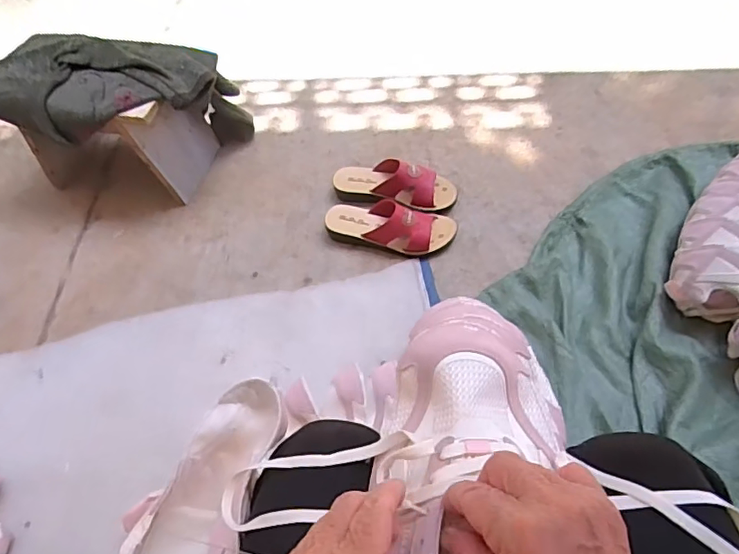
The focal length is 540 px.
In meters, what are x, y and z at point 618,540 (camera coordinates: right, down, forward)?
(0.118, 0.125, 0.256)

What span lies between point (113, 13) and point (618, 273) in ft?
5.027

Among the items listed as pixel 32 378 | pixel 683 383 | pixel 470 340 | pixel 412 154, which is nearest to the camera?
pixel 470 340

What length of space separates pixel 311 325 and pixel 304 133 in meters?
0.471

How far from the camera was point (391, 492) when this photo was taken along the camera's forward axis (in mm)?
287

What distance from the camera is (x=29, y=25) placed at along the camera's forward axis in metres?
1.579

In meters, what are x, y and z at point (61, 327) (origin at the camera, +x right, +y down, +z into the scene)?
(-0.531, 0.088, 0.939)

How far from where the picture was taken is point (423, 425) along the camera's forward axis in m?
0.354

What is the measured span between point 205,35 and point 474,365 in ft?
4.643

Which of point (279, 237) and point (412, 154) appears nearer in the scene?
point (279, 237)

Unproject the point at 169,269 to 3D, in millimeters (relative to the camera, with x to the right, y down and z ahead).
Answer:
(-364, -13, 986)

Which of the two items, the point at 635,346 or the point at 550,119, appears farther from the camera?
the point at 550,119

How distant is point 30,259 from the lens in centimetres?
101.8

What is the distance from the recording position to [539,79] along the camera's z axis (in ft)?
3.996

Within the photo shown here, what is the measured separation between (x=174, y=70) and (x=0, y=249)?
0.488m

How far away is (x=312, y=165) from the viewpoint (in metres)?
1.099

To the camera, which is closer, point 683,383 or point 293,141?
point 683,383

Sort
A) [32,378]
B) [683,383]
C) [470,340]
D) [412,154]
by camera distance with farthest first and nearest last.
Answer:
[412,154], [32,378], [683,383], [470,340]

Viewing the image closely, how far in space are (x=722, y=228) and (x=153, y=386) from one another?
0.900 metres

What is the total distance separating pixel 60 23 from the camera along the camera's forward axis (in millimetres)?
1567

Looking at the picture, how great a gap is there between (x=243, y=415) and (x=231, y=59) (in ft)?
3.941

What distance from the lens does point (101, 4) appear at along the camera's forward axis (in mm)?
1601

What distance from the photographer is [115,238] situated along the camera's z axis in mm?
1035
